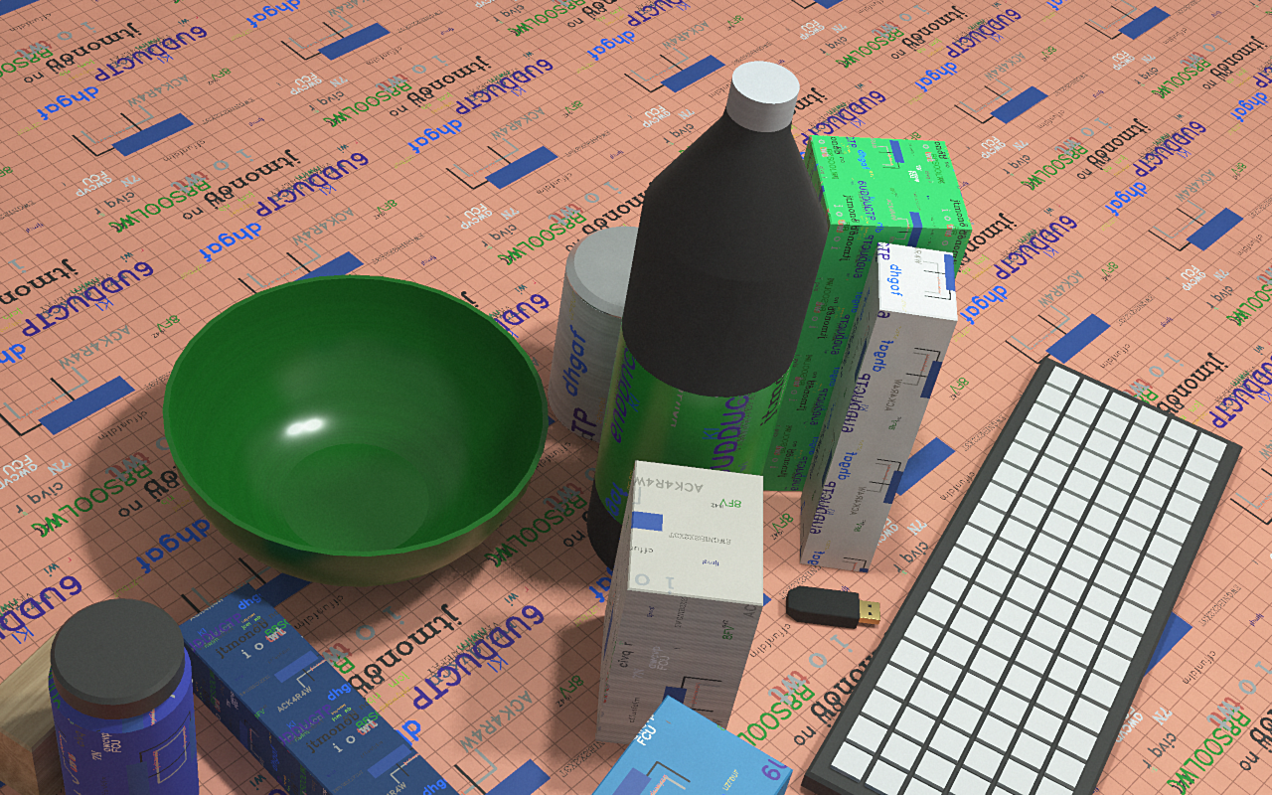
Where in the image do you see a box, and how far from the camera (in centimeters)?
(876, 404), 95.6 centimeters

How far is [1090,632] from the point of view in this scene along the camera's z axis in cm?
102.4

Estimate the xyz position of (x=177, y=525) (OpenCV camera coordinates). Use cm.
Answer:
(-24.5, 6.8, 101.3)

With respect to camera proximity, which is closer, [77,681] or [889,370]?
[77,681]

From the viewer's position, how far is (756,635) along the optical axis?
101.4 centimetres

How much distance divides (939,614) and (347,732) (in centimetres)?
32.7

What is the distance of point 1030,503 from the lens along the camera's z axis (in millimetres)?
1083

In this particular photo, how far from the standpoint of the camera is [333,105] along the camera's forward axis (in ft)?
4.17

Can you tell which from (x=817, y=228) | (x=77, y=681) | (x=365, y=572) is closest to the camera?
(x=77, y=681)

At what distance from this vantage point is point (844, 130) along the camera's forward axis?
132.5 centimetres

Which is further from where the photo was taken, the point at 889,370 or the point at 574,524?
the point at 574,524

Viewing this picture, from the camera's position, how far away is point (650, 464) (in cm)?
91.7

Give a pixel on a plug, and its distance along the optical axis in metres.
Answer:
(830, 607), 1.020 metres

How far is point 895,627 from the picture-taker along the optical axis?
1012mm

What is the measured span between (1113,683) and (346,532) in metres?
0.42

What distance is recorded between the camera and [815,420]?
3.425 feet

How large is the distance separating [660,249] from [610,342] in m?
0.17

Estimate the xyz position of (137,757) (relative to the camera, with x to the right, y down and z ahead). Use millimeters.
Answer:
(-216, 156, 820)

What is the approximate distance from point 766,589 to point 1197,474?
0.912 feet
